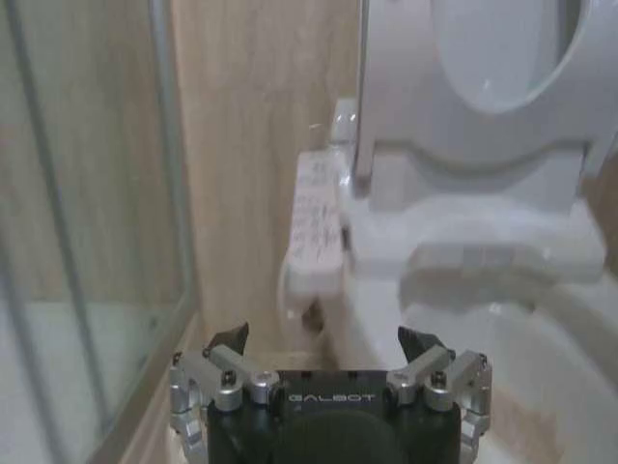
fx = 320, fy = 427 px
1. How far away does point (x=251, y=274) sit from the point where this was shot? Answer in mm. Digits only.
888
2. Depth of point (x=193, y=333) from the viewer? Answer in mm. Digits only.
852
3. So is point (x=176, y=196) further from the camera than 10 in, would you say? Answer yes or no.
Yes
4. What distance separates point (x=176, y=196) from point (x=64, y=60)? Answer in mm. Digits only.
301
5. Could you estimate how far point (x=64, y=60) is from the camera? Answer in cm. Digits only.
51.4
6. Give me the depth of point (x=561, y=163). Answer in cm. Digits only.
47.4
